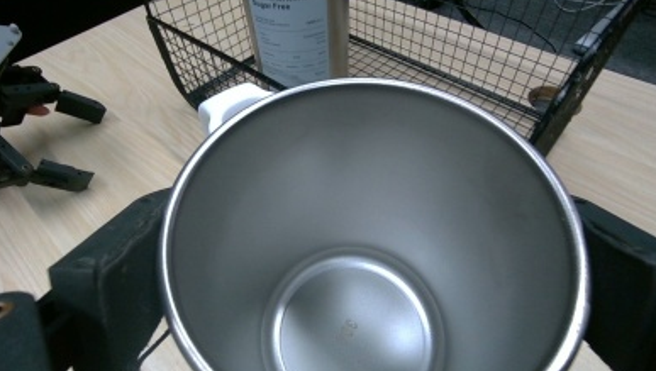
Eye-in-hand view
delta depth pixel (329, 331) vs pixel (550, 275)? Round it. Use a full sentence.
The camera's distance to pixel (329, 331) is greater than its distance to pixel (550, 275) by 1 inch.

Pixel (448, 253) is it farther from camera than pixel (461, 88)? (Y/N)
N

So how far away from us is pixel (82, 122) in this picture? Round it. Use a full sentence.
Pixel (82, 122) lies at roughly 15 inches from the camera.

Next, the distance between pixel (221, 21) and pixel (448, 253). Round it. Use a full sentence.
Measured point to point, pixel (221, 21) and pixel (448, 253) are 20 inches apart.

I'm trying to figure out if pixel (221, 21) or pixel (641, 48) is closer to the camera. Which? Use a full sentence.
Looking at pixel (221, 21) and pixel (641, 48), the camera sits closer to pixel (221, 21).

